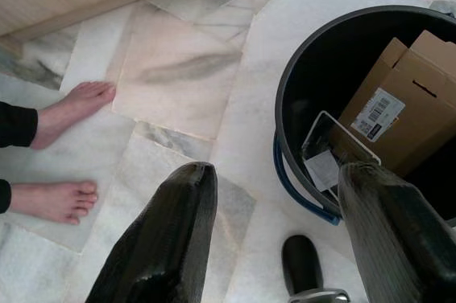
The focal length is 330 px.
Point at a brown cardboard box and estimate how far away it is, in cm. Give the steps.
Position in the image: (415, 100)
Endpoints: (378, 59), (454, 135)
Size in the image = √((454 − 378)² + (135 − 59)²) = 107 px
Physical size ≈ 15.8 cm
Distance from the camera = focal length × physical size / size in the image = 330 × 15.8 / 107 = 48.7 cm
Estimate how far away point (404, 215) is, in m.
0.07
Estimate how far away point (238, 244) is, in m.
0.66
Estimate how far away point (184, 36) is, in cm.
80.3
